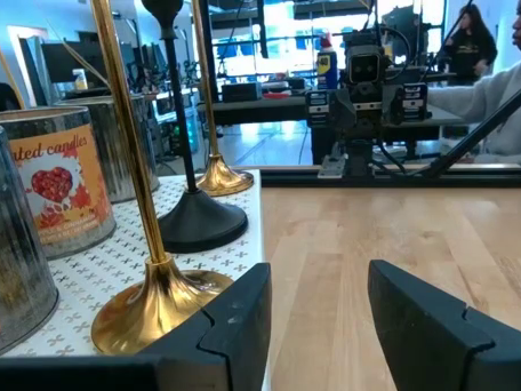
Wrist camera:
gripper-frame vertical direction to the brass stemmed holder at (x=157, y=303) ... down
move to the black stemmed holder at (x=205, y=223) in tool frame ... left 2.4 inches, down 1.4 inches, forward 5.0 inches
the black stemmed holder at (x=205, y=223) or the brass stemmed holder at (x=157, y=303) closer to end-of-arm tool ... brass stemmed holder
